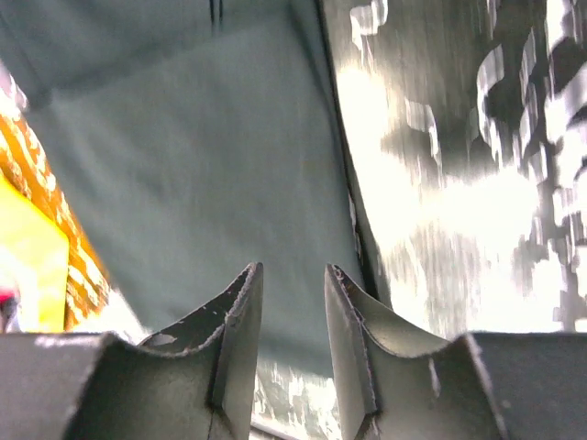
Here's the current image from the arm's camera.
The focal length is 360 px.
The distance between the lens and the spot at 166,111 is 23.7 centimetres.
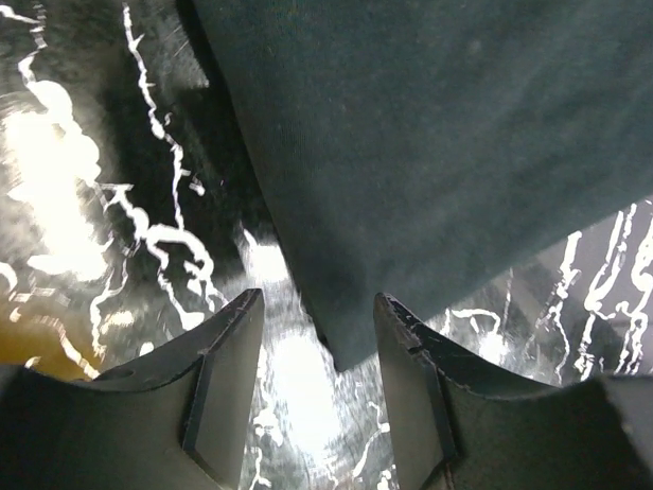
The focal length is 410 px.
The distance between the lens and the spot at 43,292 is 13.5 centimetres.
